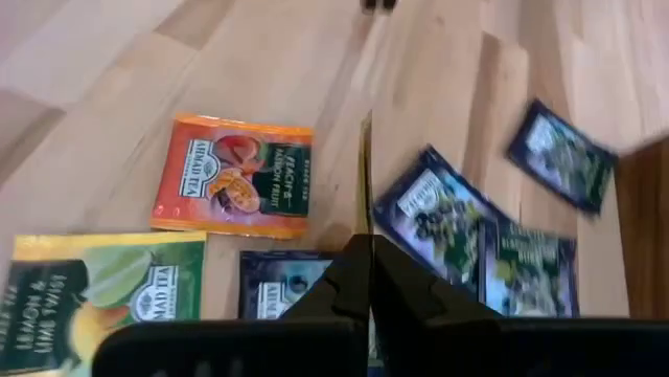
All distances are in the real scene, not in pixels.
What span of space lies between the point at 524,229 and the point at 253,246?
0.16 metres

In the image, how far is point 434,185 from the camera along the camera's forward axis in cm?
20.6

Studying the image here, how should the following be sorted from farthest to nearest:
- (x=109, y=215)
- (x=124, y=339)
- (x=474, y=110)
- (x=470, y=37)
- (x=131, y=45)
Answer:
(x=470, y=37) > (x=474, y=110) > (x=131, y=45) > (x=109, y=215) > (x=124, y=339)

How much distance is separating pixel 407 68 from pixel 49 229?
0.23m

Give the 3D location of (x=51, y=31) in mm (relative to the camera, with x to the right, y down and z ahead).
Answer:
(-167, -91, 192)

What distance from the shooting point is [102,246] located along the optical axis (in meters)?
0.15

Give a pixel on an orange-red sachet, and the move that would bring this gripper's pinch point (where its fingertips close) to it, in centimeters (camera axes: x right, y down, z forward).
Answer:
(233, 176), offset (-6.8, -2.6, 6.9)

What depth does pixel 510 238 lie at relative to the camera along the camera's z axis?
0.665 ft

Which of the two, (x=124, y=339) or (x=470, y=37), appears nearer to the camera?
(x=124, y=339)

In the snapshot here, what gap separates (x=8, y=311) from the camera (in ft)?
0.44

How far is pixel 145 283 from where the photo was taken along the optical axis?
149mm

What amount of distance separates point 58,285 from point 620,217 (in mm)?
331

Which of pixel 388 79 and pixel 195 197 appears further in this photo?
pixel 388 79

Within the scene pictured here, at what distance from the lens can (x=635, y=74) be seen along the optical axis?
1.021ft

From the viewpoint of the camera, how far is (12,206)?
5.97 inches

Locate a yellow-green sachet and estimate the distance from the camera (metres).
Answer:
(105, 300), 0.143 metres

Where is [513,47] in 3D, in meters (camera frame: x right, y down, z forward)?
(0.147, -0.122, 0.286)

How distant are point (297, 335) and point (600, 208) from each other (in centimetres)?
27.0

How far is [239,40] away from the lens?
22.1cm
